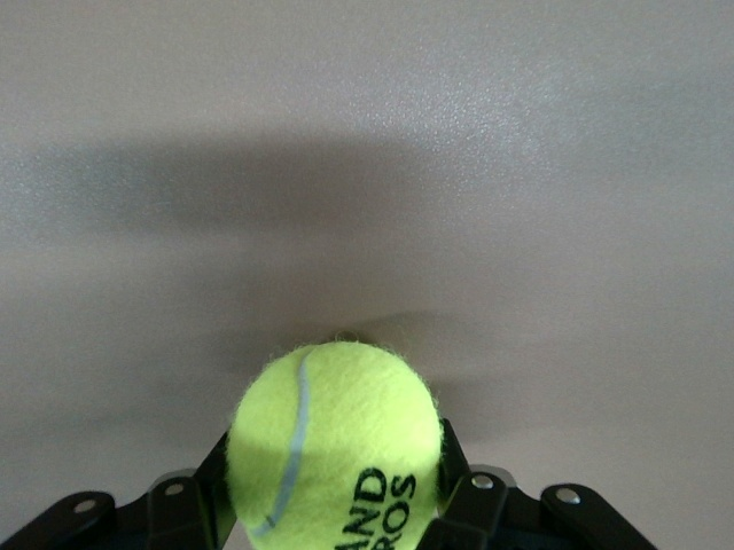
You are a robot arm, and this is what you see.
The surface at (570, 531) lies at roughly 95mm from the camera.
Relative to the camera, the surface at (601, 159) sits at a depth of 150mm.
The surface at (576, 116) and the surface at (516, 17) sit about 37mm from each other.
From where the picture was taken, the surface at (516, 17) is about 138mm away.
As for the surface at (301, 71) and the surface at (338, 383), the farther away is the surface at (301, 71).
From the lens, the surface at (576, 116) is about 146mm away.
